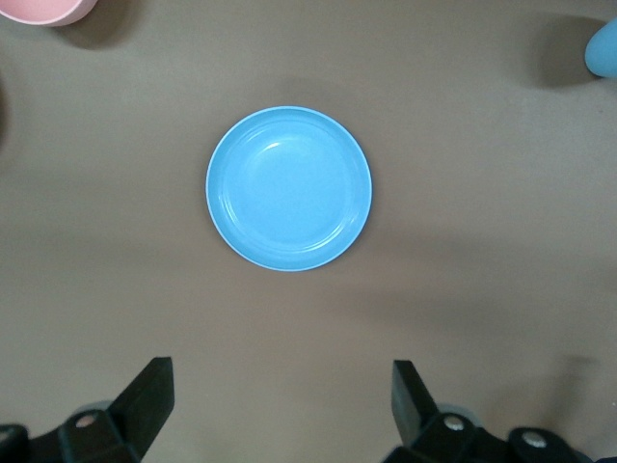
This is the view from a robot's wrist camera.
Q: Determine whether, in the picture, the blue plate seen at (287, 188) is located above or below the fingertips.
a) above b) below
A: a) above
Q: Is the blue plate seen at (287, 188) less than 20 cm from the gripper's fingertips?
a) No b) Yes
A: a) No
